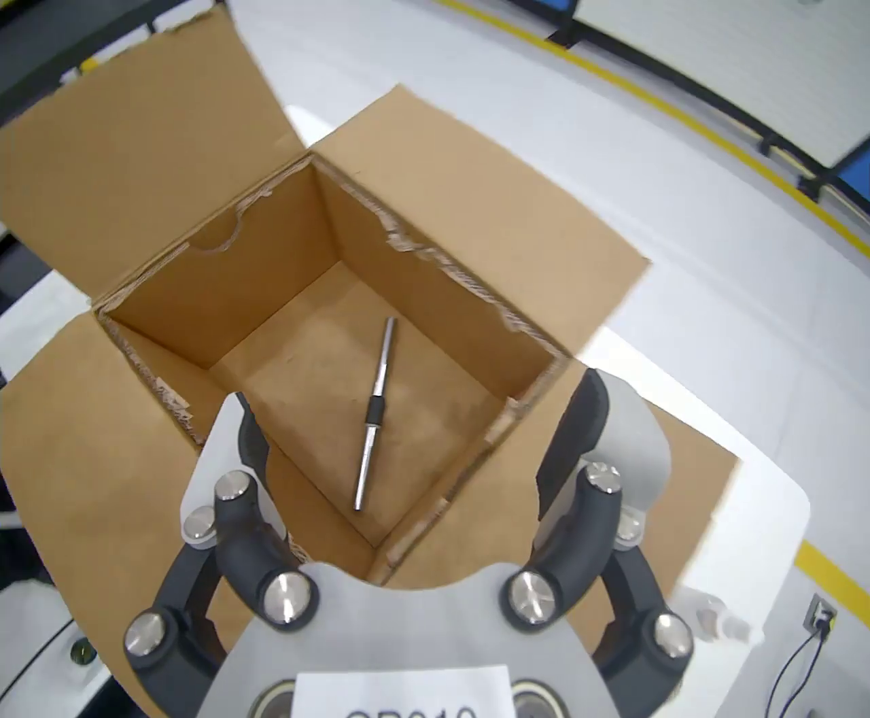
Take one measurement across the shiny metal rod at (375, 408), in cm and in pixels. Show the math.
Physical size ≈ 21.4 cm
Endpoints: (354, 509), (395, 319)
Size in pixels = √((395 − 354)² + (509 − 319)²) = 194 px
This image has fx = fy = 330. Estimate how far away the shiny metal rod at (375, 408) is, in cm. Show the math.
Depth = focal length × physical size / size in pixels = 330 × 21.4 / 194 = 36.4 cm
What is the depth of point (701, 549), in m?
0.359
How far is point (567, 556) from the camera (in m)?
0.065
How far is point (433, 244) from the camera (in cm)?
27.3
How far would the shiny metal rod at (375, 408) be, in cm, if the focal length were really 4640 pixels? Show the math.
Depth = focal length × physical size / size in pixels = 4640 × 21.4 / 194 = 511.8 cm
